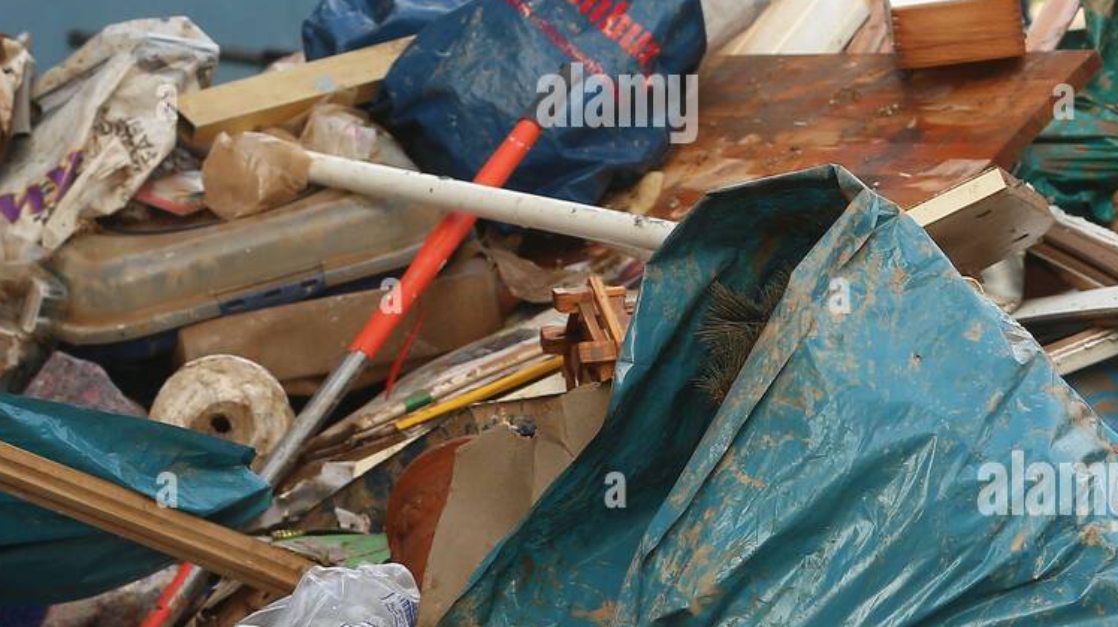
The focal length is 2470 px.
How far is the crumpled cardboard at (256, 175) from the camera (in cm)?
434.4
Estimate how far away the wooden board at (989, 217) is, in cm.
383.4
